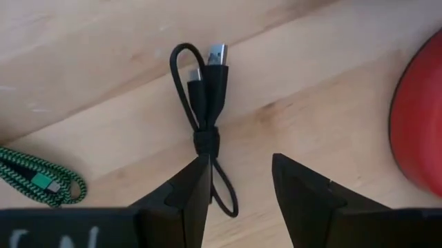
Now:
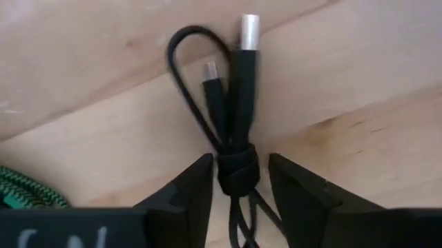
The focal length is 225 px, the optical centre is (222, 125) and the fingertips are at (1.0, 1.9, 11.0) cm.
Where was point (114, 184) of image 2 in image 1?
[118, 163]
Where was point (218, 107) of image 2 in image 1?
[200, 100]
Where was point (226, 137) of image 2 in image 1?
[203, 121]
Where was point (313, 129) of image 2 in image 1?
[261, 110]
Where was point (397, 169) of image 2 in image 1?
[318, 134]
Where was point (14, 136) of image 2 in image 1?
[39, 129]
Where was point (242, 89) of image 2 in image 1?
[216, 90]
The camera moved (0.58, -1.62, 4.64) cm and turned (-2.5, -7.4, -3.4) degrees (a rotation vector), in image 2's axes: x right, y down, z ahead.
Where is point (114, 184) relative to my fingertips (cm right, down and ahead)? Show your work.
In image 1: (118, 163)
Lens distortion: small
Corrected for the turn = (118, 163) rotated by (2.5, 7.4, 3.4) degrees = (150, 146)
Shift in y = 146 - 184 = -38 px
Pixels from centre = 146 - 125 = 21 px
Depth = (focal length * move down - pixels from centre * move ahead) / shift = (225 * (-1.62) - 21 * 4.64) / (-38) = (-364.5 - 97.44) / (-38) = -461.94 / (-38) = 12.2 cm
Right of the camera = (x - centre x) * depth / focal length = (114 - 222) * 12.2 / 225 = -5.9 cm
Down from the camera = (y - centre y) * depth / focal length = (184 - 125) * 12.2 / 225 = 3.2 cm
From the fingertips = (right, down, depth) - fingertips = (-5.9, 3.2, 12.2) - (1.0, 1.9, 11.0) = (-6.9, 1.3, 1.2) cm
If I closed now, would that point be between the fingertips? no
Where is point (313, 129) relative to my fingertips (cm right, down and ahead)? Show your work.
In image 1: (261, 110)
Lens distortion: small
Corrected for the turn = (261, 110) rotated by (2.5, 7.4, 3.4) degrees = (293, 103)
Shift in y = 103 - 129 = -26 px
Pixels from centre = 103 - 125 = -22 px
Depth = (focal length * move down - pixels from centre * move ahead) / shift = (225 * (-1.62) - (-22) * 4.64) / (-26) = (-364.5 - (-102.08)) / (-26) = -262.42 / (-26) = 10.1 cm
Right of the camera = (x - centre x) * depth / focal length = (313 - 222) * 10.1 / 225 = 4.1 cm
Down from the camera = (y - centre y) * depth / focal length = (129 - 125) * 10.1 / 225 = 0.2 cm
From the fingertips = (right, down, depth) - fingertips = (4.1, 0.2, 10.1) - (1.0, 1.9, 11.0) = (3.1, -1.7, -0.9) cm
If I closed now, would that point be between the fingertips? no
